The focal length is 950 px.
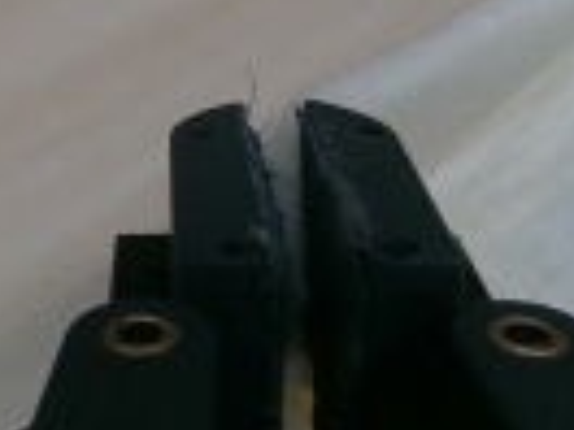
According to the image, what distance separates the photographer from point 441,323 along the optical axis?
8.1 centimetres

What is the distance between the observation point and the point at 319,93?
0.181 metres

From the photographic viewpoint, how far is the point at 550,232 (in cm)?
16.3

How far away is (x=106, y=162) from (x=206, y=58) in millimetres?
31

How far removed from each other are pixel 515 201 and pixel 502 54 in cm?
3.2

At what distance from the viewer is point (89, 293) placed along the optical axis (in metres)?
0.157

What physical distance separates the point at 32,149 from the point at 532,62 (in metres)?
0.096

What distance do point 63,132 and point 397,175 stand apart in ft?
0.317

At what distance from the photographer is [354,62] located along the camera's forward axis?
185 millimetres

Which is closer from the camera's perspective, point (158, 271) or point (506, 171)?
point (158, 271)

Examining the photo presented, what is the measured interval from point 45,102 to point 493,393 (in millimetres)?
129

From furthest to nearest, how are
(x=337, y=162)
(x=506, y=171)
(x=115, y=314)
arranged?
1. (x=506, y=171)
2. (x=337, y=162)
3. (x=115, y=314)

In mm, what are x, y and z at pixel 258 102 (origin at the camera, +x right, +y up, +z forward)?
(-6, 22, 179)

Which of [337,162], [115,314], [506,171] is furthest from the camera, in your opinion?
[506,171]

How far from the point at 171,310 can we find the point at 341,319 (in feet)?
0.054

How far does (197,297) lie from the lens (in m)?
0.080

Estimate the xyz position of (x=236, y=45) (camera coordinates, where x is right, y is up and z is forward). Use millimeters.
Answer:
(-10, 34, 187)

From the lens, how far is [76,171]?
169 mm

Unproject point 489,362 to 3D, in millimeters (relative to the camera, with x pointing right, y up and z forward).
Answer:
(15, -11, 72)

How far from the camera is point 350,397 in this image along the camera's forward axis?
8.3 centimetres

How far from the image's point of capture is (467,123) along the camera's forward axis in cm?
17.6

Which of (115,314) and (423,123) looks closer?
(115,314)
